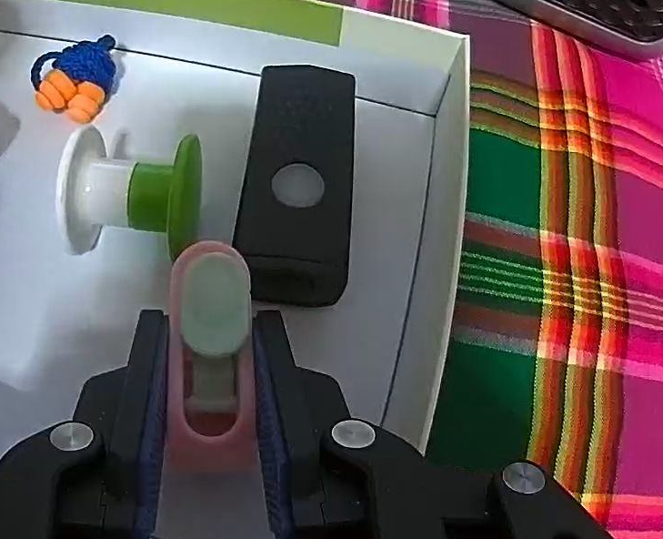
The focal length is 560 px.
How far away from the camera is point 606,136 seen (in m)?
0.186

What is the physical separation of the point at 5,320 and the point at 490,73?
0.181 meters

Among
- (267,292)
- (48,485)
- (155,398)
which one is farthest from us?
(267,292)

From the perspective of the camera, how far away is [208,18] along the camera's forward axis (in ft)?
0.514

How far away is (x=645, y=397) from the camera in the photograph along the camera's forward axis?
14.4cm

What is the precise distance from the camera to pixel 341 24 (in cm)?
15.1

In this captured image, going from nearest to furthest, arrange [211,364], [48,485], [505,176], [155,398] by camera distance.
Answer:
[48,485]
[155,398]
[211,364]
[505,176]

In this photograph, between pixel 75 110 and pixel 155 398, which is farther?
pixel 75 110

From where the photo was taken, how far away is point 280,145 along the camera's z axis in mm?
137

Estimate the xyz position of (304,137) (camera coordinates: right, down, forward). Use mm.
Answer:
(-6, -33, 138)

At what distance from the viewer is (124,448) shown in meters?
0.075

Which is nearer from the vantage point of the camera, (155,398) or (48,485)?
(48,485)

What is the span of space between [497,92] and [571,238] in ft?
0.199

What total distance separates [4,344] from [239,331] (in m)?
0.066

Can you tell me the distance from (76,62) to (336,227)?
0.095m

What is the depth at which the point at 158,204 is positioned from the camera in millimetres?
123

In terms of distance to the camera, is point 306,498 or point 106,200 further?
point 106,200

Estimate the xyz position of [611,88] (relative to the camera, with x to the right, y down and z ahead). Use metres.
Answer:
(0.116, -0.066, 0.197)

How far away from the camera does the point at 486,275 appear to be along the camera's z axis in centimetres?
15.4

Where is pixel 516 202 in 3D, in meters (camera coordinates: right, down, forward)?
(0.058, -0.019, 0.168)

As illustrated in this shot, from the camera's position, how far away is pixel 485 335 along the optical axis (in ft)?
0.481

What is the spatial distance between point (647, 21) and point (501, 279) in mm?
130

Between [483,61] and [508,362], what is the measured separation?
114mm
